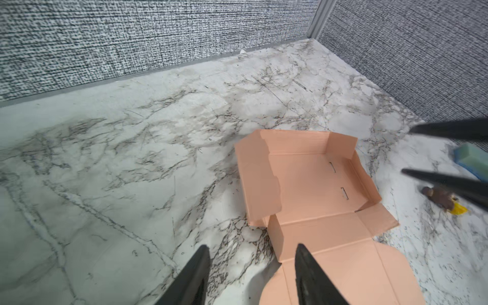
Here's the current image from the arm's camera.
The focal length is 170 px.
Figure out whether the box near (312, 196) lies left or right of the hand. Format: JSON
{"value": "right"}
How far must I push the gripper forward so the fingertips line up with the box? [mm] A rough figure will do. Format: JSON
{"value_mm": 134}
